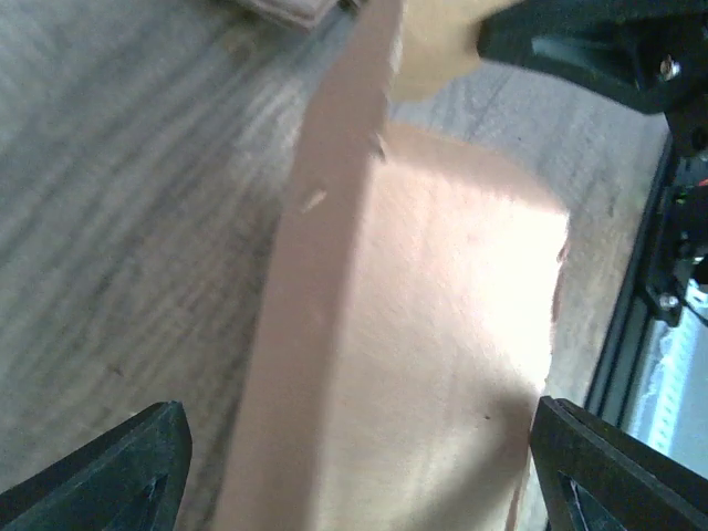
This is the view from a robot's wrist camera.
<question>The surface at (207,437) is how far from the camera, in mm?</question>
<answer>175 millimeters</answer>
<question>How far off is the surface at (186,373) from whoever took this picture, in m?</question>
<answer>0.172 meters</answer>
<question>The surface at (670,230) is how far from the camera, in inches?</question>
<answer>15.4 inches</answer>
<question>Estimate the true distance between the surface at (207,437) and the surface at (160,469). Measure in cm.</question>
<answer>10.1 centimeters</answer>
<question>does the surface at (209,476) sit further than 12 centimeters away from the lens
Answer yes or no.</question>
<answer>yes</answer>
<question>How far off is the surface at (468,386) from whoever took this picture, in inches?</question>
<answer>3.9 inches</answer>
